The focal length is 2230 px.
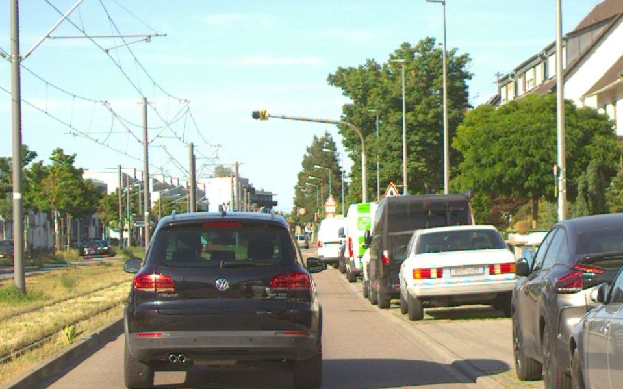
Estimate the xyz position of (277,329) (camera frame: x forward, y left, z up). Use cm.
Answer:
(1974, 30, -119)

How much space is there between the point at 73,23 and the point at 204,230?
2990 cm

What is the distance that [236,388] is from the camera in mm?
20791

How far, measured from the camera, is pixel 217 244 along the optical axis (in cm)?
1978

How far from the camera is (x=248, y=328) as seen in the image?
1977 cm

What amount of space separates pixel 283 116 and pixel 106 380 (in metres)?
58.1

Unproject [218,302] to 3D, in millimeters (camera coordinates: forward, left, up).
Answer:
(19621, 818, -947)

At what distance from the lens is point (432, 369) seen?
23.4 m

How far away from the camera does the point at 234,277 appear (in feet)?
64.6

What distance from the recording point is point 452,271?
3395cm

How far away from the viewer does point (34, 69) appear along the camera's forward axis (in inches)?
1938

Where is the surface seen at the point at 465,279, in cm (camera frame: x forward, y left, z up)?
(3421, -236, -129)

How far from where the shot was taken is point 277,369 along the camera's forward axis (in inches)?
795

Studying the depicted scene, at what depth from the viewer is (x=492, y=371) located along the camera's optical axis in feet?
74.2
